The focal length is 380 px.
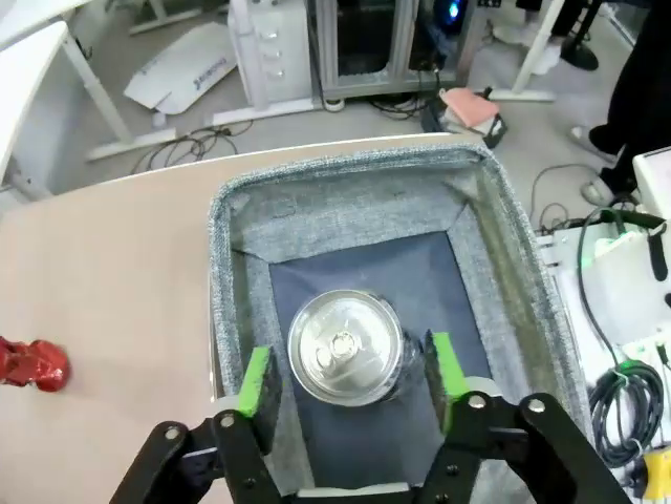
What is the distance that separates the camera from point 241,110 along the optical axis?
150.9cm

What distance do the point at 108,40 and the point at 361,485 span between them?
2.720 m

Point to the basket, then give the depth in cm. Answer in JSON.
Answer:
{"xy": [346, 173], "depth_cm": 28.4}

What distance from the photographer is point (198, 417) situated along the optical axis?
28.0 centimetres

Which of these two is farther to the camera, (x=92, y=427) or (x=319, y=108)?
(x=319, y=108)

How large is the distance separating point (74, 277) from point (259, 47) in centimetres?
124.1

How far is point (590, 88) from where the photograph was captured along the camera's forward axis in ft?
5.034

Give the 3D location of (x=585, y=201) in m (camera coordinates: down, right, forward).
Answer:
(-0.224, 0.984, 1.266)

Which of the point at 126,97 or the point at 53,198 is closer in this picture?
the point at 53,198

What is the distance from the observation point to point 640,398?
1.260ft

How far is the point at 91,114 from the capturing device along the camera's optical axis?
61.65 inches

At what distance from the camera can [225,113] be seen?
1.508 m

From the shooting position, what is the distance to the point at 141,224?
344 millimetres

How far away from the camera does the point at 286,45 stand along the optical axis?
4.194ft

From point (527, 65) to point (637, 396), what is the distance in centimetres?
141.2

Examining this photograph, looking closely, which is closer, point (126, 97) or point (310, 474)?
point (310, 474)

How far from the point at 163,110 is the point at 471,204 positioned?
5.276 ft

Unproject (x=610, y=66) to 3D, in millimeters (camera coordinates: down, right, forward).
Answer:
(-1139, 1639, 1635)
